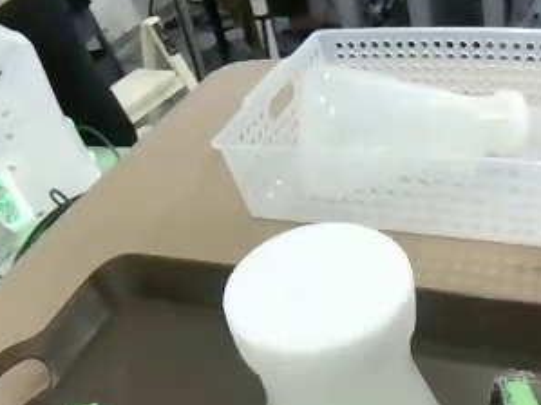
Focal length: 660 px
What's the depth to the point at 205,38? Roughly 319.3 centimetres
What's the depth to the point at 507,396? Roughly 12.4 centimetres
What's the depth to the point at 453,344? Roughly 35.8 centimetres
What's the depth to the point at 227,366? Roughly 39.0 centimetres
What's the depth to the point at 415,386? Roughly 18.5 centimetres
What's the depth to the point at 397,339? Roughly 16.5 centimetres
